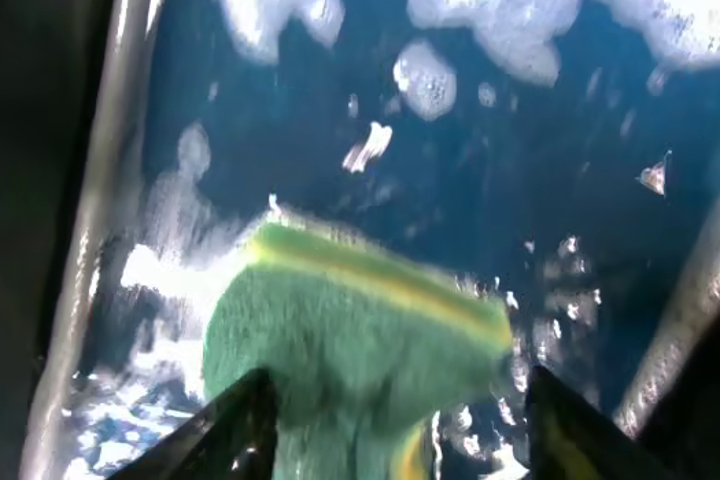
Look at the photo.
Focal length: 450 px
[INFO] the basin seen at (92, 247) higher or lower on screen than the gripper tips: Higher
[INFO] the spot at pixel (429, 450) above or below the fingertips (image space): Below
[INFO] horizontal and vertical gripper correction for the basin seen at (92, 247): Left 0.082m, up 0.017m
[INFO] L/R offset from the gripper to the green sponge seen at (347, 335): Left 0.011m
